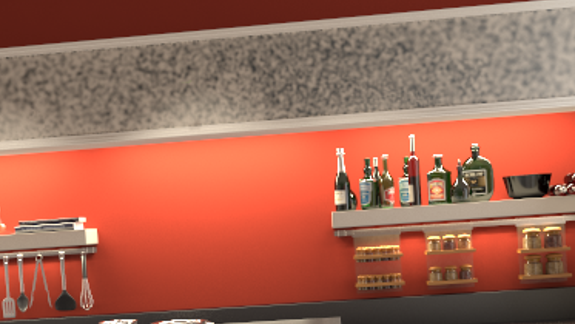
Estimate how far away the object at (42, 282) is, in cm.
761.7
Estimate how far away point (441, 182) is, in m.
7.120
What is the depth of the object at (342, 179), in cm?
713.0
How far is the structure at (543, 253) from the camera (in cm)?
718.8
